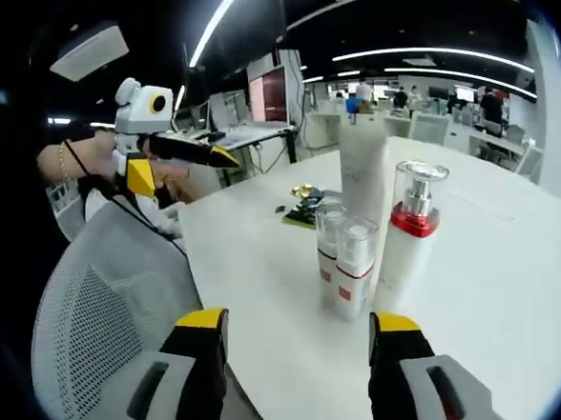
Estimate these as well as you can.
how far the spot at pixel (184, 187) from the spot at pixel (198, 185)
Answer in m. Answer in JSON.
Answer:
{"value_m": 0.14}
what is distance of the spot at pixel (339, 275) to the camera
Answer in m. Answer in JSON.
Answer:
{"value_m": 0.17}
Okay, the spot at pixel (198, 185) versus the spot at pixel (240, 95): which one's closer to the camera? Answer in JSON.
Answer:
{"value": "spot at pixel (198, 185)"}
